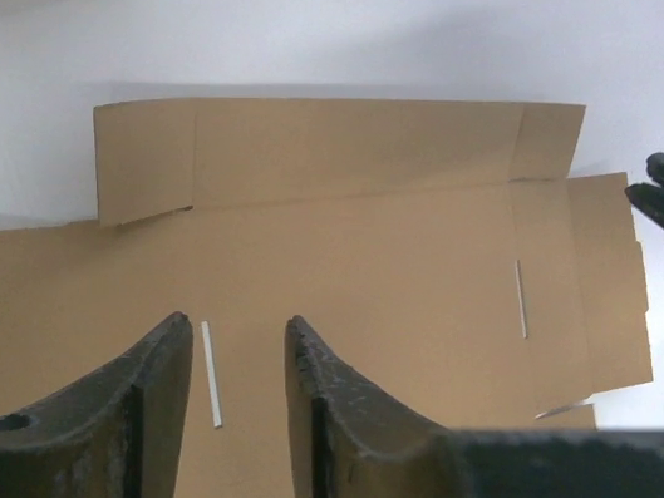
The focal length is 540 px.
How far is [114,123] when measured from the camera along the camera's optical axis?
22.3 centimetres

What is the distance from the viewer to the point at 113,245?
0.258 meters

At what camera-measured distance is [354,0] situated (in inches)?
13.86

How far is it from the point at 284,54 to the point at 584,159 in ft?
0.934

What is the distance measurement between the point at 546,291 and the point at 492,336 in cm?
6.6

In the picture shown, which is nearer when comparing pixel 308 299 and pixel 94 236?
pixel 94 236

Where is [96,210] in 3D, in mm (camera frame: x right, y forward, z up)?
(-116, 255, 19)

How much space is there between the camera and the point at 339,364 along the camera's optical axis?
4.09 inches

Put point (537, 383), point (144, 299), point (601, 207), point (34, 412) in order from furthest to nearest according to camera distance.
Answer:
point (601, 207) > point (537, 383) > point (144, 299) > point (34, 412)

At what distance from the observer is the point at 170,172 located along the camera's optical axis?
260 mm

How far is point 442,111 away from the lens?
0.374m

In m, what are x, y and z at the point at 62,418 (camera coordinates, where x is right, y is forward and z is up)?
(-0.038, 0.071, -0.024)

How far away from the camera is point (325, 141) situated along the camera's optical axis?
1.065 feet

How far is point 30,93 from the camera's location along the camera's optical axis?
240 millimetres

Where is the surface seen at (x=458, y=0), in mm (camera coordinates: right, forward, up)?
(89, 405, 178)

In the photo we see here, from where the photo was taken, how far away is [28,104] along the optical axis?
0.239 meters

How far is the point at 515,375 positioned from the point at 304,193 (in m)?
0.215

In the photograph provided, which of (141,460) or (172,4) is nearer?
(141,460)

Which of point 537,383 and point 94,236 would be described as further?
point 537,383

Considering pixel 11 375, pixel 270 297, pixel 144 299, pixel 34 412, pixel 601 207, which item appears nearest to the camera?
pixel 34 412

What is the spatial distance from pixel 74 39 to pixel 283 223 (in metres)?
0.145

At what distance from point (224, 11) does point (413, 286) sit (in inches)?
8.03
